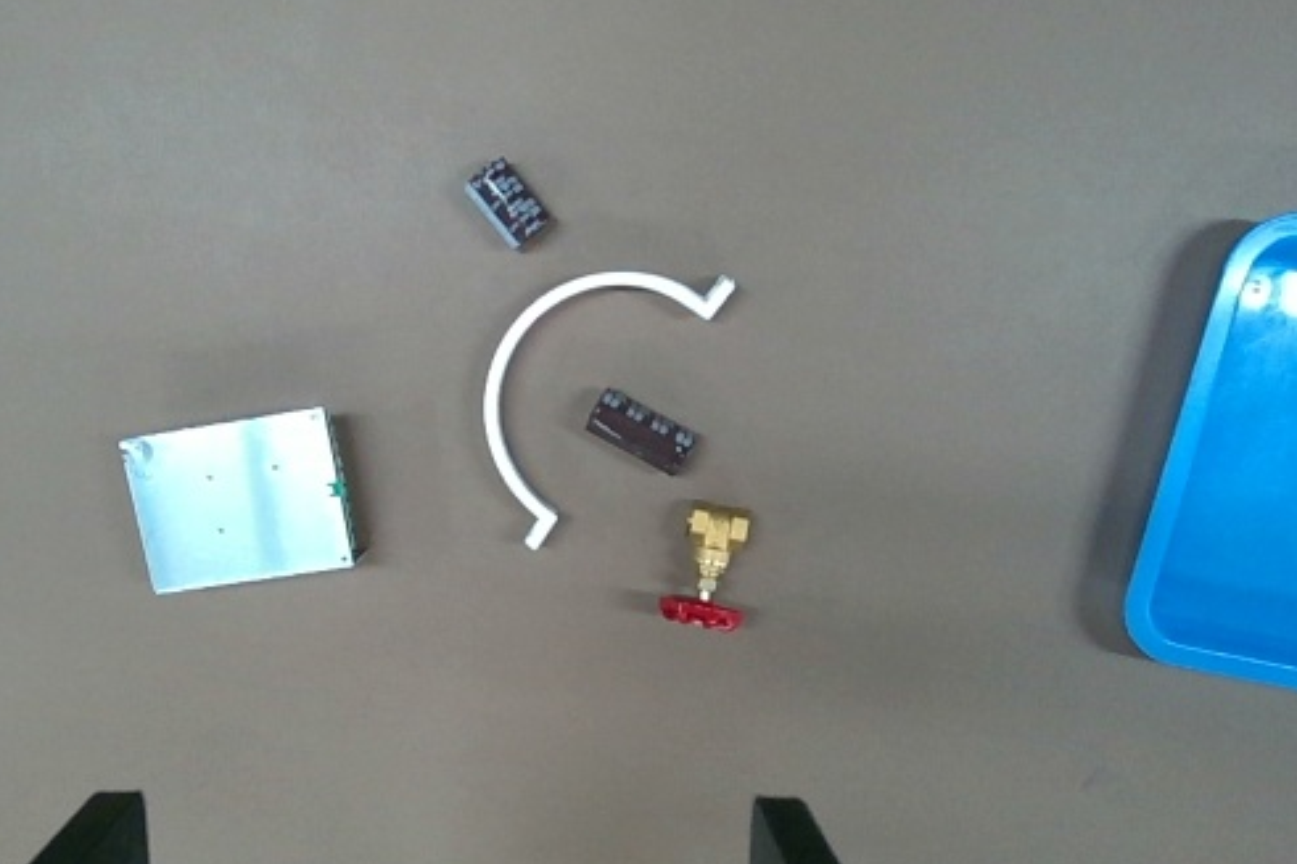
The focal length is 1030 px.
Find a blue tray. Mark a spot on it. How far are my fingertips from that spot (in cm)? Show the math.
Where the fingertips would meet: at (448, 853), depth ≈ 16.4 cm
Blue tray: at (1240, 574), depth ≈ 61.6 cm
Forward = object depth - fingertip depth = 61.6 - 16.4 = 45.2 cm
Right of the fingertips ≈ 45.2 cm
Down from the fingertips ≈ 0.4 cm
Straight-line distance = sqrt(forward^2 + right^2 + down^2) = sqrt(45.2^2 + 45.2^2 + 0.4^2) = 63.9 cm
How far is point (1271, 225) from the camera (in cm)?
55.6
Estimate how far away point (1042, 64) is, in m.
0.582
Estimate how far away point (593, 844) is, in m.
0.679
